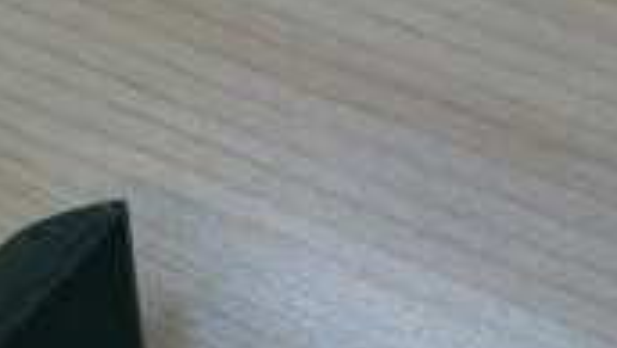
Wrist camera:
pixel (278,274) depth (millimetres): 110
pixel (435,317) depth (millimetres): 104
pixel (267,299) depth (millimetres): 108
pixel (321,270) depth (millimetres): 109
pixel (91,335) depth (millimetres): 78
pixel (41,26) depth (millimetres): 136
